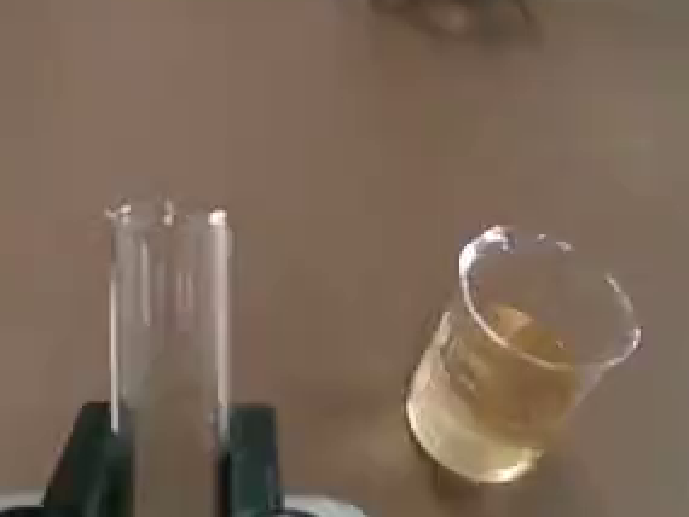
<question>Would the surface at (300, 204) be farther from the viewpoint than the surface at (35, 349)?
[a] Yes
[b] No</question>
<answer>[a] Yes</answer>
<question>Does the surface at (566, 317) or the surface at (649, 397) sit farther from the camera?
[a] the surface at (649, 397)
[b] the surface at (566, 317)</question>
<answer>[a] the surface at (649, 397)</answer>
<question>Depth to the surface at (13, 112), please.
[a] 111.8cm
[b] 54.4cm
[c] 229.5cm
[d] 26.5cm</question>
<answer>[b] 54.4cm</answer>
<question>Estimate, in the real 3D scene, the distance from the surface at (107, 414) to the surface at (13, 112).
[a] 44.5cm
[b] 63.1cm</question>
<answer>[a] 44.5cm</answer>
